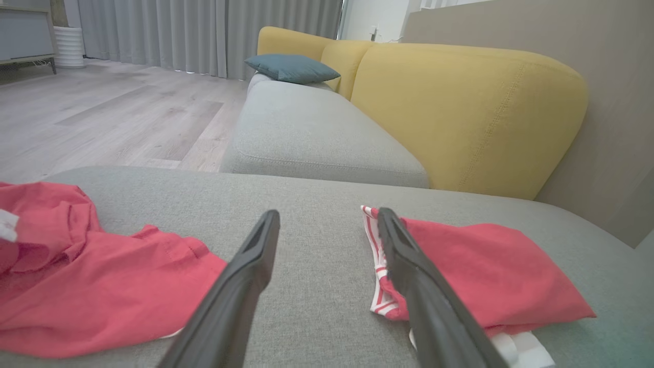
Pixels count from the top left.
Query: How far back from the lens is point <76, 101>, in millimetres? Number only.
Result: 1552
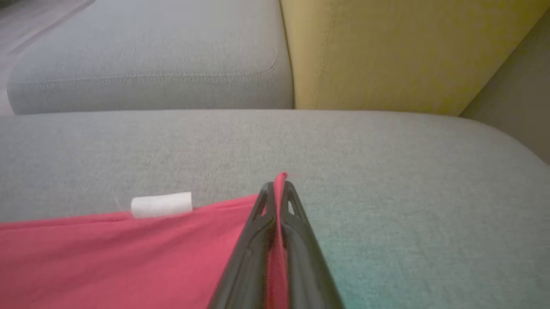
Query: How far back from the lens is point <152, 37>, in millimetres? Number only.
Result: 382
